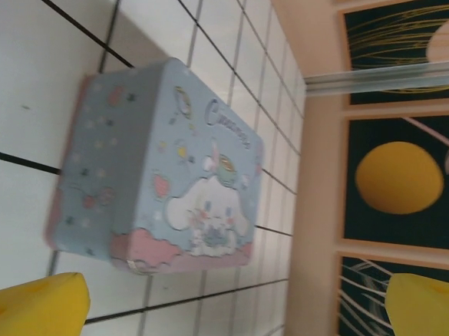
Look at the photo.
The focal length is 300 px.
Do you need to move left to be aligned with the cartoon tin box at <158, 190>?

yep

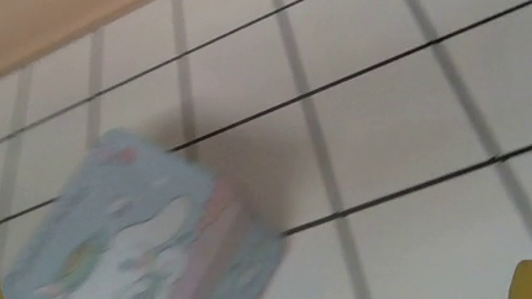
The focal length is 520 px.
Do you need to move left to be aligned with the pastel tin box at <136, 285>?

yep

